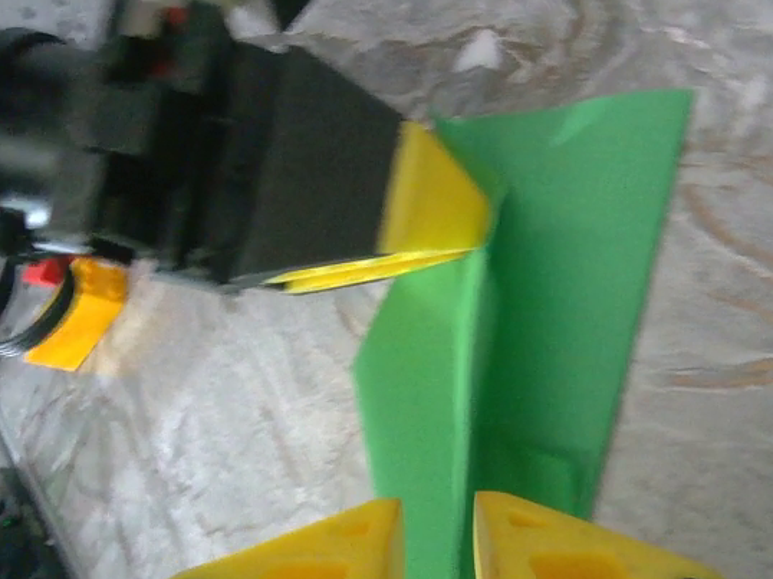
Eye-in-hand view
- State whether the green paper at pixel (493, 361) appears left or right of the gripper.
= right
- Fingertips: closer than 80 cm to the small orange block at pixel (101, 299)?
= Yep
- What distance along the pointing axis separates the jaws from the green paper (cm)? Leave out the unit.
= 7.5
